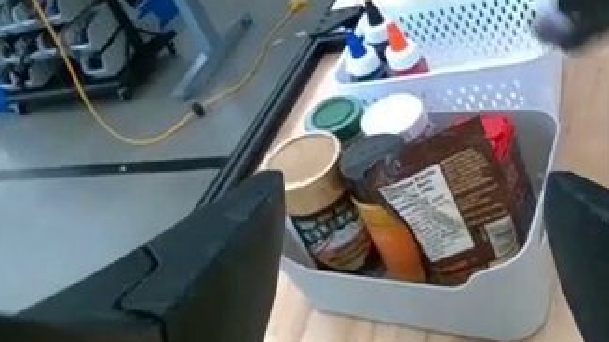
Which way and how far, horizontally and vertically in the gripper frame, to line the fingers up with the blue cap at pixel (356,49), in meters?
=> Left: 0.019 metres and down: 0.083 metres.
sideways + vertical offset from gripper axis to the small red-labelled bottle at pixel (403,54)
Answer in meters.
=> Right: 0.021 metres and down: 0.083 metres.
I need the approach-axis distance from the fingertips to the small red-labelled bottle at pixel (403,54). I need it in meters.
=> 0.392 metres.
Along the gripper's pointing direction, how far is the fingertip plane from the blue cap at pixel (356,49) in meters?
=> 0.411 metres.
